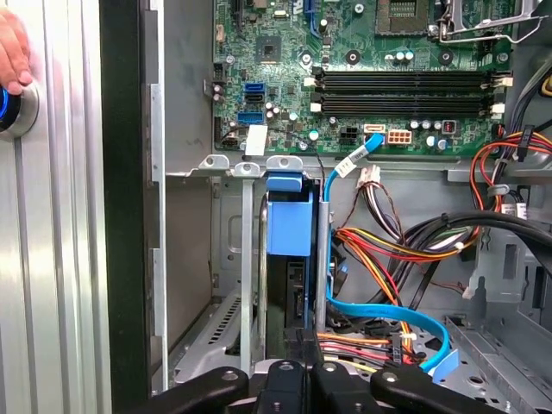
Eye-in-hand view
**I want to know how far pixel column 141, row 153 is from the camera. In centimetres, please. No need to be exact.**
15 centimetres

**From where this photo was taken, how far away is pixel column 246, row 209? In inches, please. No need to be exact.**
7 inches

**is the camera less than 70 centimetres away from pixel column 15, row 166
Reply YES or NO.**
YES

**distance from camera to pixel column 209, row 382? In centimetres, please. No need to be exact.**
10 centimetres

